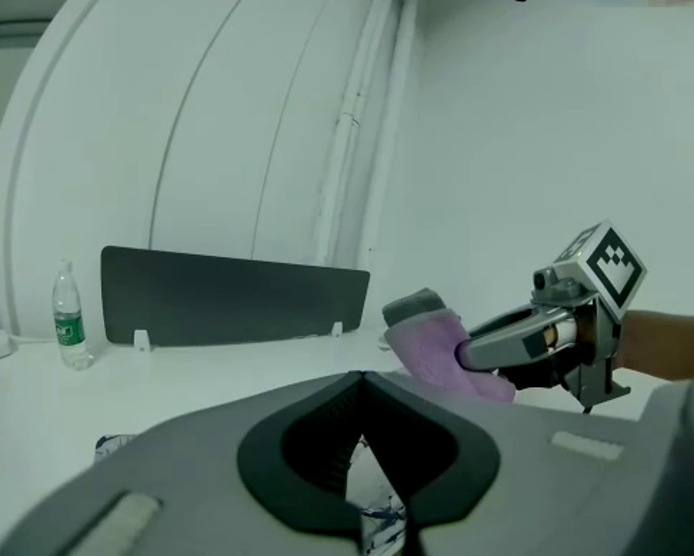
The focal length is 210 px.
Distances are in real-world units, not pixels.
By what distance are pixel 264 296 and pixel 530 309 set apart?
1.937ft

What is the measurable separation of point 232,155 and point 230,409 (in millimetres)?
703

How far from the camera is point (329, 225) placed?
70.2 centimetres

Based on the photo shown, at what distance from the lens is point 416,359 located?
0.177m

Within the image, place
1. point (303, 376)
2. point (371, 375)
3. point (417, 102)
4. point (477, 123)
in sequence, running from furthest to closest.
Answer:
point (417, 102) > point (477, 123) > point (303, 376) > point (371, 375)

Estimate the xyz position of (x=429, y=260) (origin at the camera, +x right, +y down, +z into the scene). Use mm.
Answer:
(331, -69, 828)

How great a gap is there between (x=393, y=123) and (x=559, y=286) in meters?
0.929

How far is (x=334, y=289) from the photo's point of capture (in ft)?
2.397

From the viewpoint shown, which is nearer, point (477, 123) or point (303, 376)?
point (303, 376)

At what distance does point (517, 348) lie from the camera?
147 mm

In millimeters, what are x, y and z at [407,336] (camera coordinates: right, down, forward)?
(54, 53, 186)

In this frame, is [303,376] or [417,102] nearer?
[303,376]

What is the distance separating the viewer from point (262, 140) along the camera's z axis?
23.21 inches

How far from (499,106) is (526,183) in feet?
1.228

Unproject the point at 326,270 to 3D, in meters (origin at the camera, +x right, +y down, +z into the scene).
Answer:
(-0.067, -0.023, 0.692)

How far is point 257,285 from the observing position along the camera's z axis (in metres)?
0.571

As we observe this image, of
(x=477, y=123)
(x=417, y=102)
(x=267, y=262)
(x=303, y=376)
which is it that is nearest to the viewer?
(x=303, y=376)

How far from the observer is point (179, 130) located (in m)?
0.439

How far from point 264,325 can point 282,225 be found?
0.333m

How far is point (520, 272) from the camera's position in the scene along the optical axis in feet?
1.967

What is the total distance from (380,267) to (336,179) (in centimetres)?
42.1

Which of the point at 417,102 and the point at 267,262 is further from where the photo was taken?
the point at 417,102

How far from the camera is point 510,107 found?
578mm
